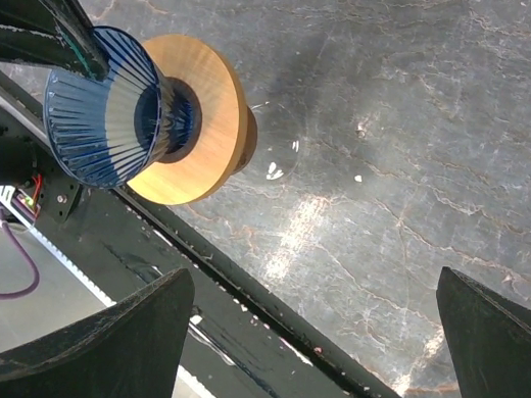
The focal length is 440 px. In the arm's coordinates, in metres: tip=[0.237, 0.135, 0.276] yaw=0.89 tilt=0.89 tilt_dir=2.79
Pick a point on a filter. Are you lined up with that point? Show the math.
Filter: pixel (118, 118)
Spot straight below the gripper: (428, 230)
Gap right in the picture ≈ -0.191 m
Gap up in the picture ≈ 0.088 m
Picture right, in the arm's axes = (cos(yaw), sin(yaw)) = (cos(0.89), sin(0.89)) = (0.629, 0.777)
Picture up, in the arm's axes = (-sin(yaw), cos(yaw)) = (-0.777, 0.629)
Move = gap right × picture right + gap up × picture up = -0.191 × (0.629, 0.777) + 0.088 × (-0.777, 0.629) = (-0.189, -0.093) m
Goal = tip + move = (0.237, 0.135) + (-0.189, -0.093) = (0.048, 0.042) m
Length of the move = √((-0.189)² + (-0.093)²) = 0.211 m
Lined up (within 0.02 m)? 0.211 ≥ 0.02, so no
